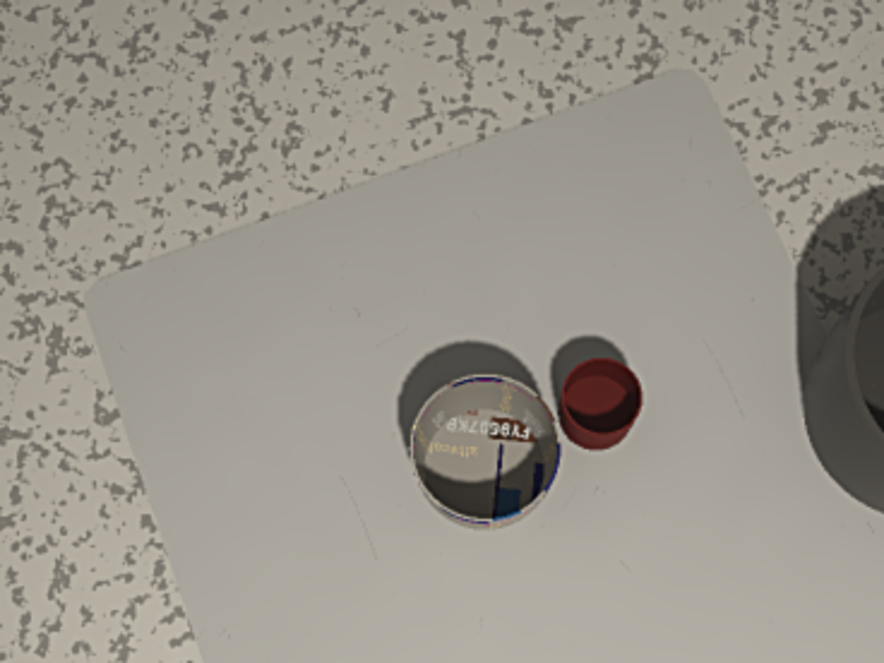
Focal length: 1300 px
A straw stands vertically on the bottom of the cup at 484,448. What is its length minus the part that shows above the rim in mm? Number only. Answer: 44
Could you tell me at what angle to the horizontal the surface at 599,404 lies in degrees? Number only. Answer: 0
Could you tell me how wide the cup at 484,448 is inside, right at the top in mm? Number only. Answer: 64
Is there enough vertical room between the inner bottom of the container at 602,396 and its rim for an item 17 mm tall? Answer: yep
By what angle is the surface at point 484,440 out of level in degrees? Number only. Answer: 0
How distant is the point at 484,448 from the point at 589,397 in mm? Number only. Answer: 55
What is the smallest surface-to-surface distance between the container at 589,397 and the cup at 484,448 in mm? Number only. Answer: 8
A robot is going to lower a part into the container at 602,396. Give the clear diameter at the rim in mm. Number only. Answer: 34
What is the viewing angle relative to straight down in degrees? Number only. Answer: 18
